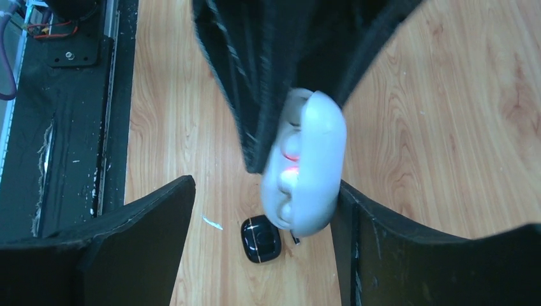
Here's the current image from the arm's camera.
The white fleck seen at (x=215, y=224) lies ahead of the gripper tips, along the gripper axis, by 6.6 cm.
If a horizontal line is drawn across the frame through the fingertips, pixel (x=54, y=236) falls below it.
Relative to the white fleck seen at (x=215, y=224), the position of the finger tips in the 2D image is higher.
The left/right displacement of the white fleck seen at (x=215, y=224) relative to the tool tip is 6.0 cm to the left.
